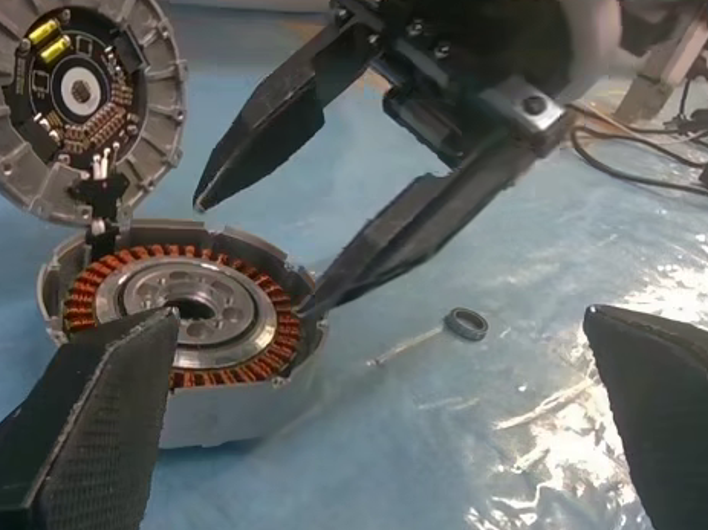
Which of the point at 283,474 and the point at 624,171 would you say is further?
the point at 624,171

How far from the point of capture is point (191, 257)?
22.7cm

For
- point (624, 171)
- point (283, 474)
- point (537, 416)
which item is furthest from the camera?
point (624, 171)

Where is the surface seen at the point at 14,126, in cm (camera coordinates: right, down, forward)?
(-10.9, -4.5, 18.5)

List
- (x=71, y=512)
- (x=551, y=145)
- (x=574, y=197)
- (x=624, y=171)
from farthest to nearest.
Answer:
(x=624, y=171) → (x=574, y=197) → (x=551, y=145) → (x=71, y=512)

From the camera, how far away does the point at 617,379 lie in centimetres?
10.0

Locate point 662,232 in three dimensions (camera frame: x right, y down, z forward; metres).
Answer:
(0.255, -0.026, 0.508)

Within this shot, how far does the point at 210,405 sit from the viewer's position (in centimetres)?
17.0

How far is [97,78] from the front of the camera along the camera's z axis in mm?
208

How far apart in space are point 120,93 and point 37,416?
17.8 centimetres

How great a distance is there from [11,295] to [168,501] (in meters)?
0.112

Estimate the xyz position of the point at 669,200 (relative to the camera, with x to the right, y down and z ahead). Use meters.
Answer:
(0.301, -0.061, 0.590)

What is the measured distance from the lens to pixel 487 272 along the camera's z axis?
1.178 feet

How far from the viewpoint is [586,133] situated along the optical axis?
735mm

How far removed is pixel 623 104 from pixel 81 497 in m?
0.902

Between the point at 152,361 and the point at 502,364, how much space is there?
22.1 cm

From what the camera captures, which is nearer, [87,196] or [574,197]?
[87,196]

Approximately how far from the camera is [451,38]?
169 mm

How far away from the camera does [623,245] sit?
1.509ft

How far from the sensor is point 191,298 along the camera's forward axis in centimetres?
20.9

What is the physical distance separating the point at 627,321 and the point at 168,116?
0.192 meters

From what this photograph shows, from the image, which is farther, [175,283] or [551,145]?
[175,283]

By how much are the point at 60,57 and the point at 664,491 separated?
0.675 ft
